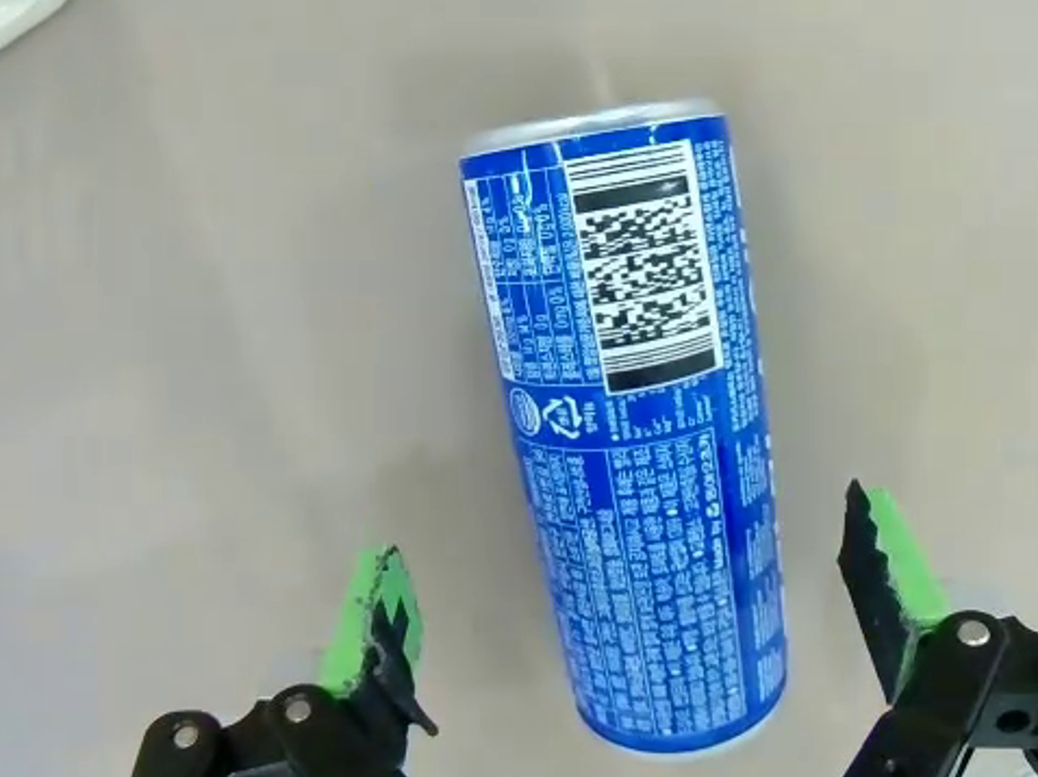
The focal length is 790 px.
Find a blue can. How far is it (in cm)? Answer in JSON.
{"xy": [639, 439], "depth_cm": 13.5}
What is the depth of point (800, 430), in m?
0.191
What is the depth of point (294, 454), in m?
0.185
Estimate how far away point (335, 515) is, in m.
0.189
